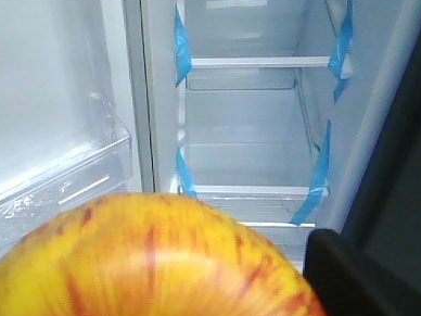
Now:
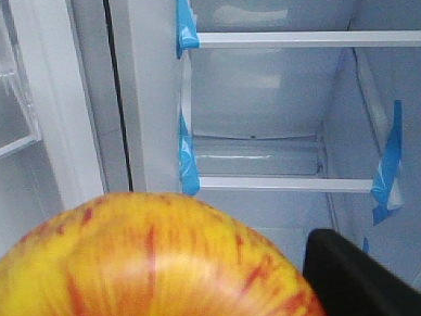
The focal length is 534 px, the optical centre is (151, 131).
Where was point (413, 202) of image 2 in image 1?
[360, 66]
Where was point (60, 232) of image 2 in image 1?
on the gripper
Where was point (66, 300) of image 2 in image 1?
moved
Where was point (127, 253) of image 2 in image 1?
moved
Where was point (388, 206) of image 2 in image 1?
[342, 76]
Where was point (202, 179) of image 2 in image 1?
[193, 61]
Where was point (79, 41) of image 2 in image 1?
out of view
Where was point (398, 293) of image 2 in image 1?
on the gripper
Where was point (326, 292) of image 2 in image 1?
on the gripper
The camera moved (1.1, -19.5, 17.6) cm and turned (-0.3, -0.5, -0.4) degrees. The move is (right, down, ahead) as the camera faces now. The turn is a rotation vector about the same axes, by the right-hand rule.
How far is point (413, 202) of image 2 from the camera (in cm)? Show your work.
Match in image 1: (360, 66)
Lens distortion: small
Without the rotation = (360, 66) rotated by (0.3, 0.5, 0.4) degrees = (366, 64)
Shift in y = 64 - 202 = -138 px
Pixels from centre = 64 - 131 = -67 px
Depth = (focal length * move down - pixels from centre * move ahead) / shift = (534 * (-19.5) - (-67) * 17.6) / (-138) = (-10413 - (-1179.2)) / (-138) = -9233.8 / (-138) = 66.9 cm
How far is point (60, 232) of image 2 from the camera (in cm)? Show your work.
Match in image 1: it moves with the camera, so can't triangulate
Depth by eye: about 9.4 cm
